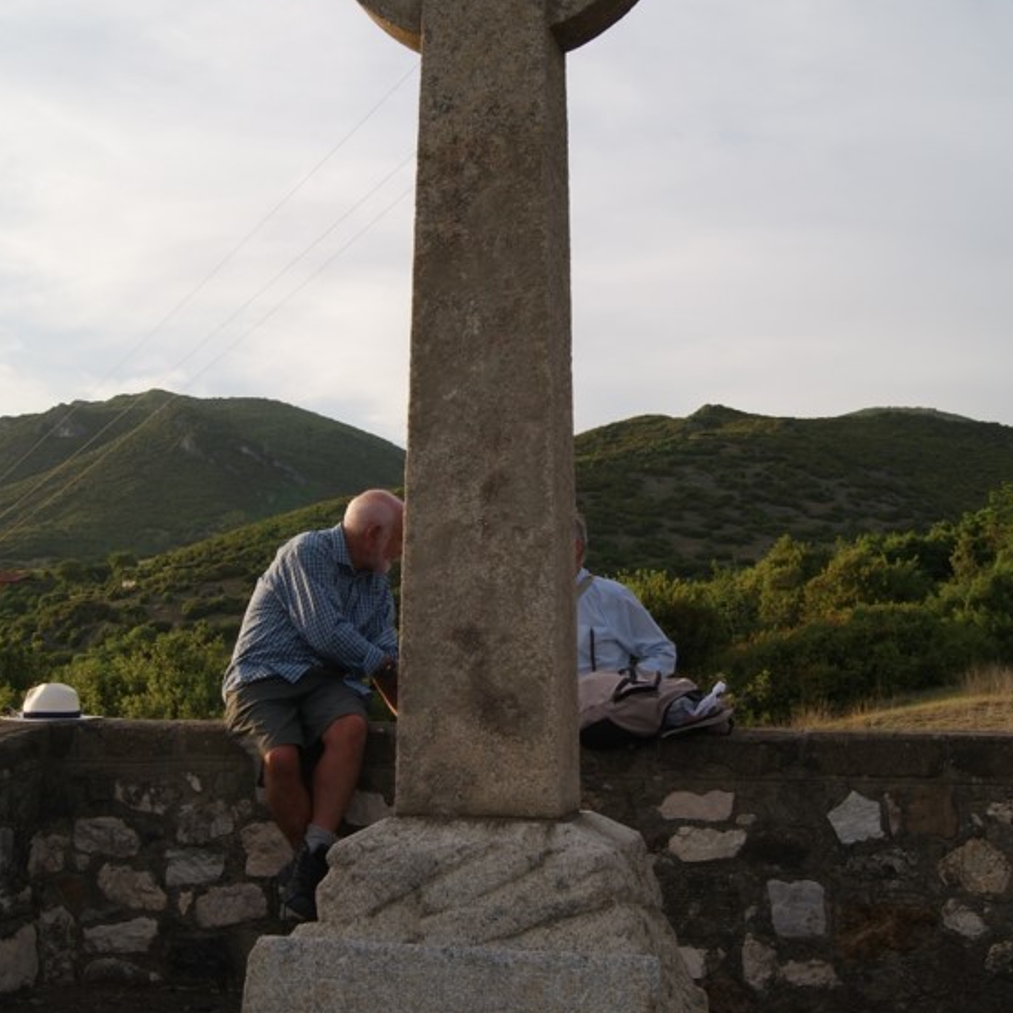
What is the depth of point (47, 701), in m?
4.72
